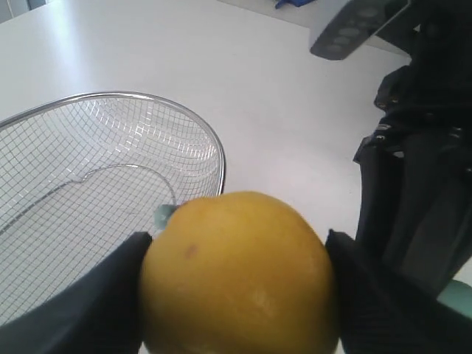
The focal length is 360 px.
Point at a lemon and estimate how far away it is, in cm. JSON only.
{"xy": [237, 275], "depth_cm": 8.5}
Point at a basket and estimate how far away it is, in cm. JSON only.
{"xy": [147, 99], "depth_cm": 35.2}
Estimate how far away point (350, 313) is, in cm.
9.8
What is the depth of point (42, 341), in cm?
6.2
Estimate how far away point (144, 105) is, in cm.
35.3
